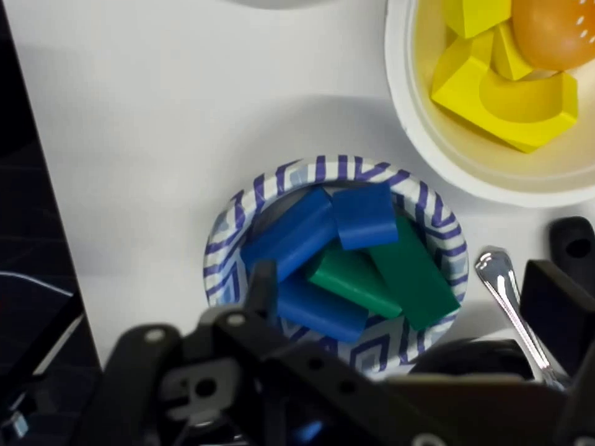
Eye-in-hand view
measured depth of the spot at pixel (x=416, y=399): 8.7 centimeters.
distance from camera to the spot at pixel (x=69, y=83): 24.8 centimeters.
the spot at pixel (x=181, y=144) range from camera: 26.1 centimeters.
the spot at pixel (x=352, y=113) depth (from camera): 25.0 centimeters.
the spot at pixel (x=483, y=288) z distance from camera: 29.5 centimeters.
